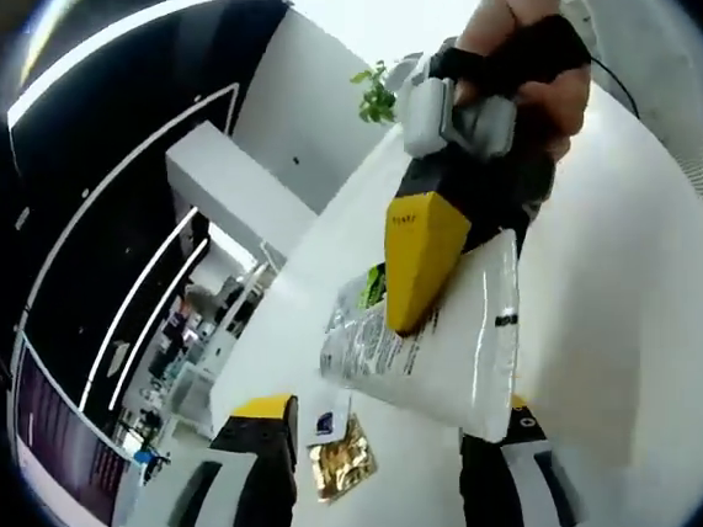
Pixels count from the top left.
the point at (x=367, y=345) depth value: 5in.
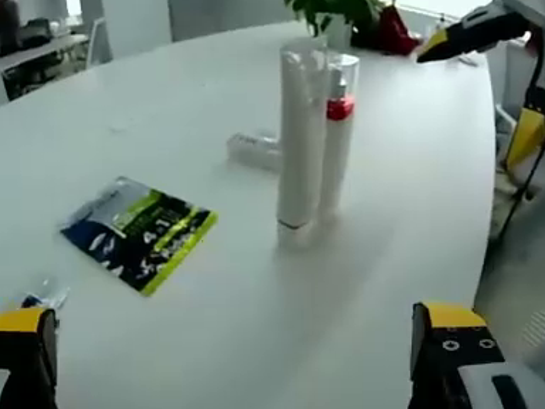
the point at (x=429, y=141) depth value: 18in.
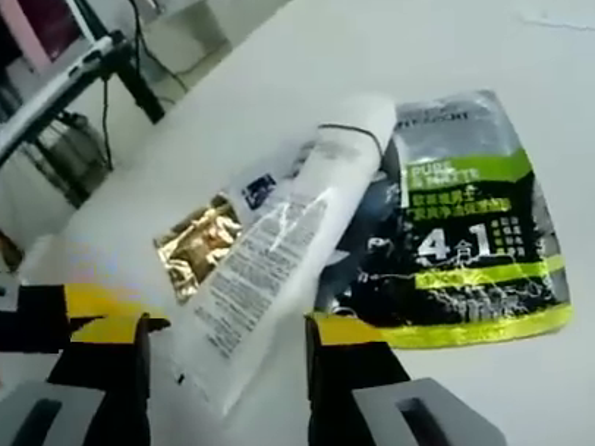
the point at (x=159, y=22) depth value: 98in.
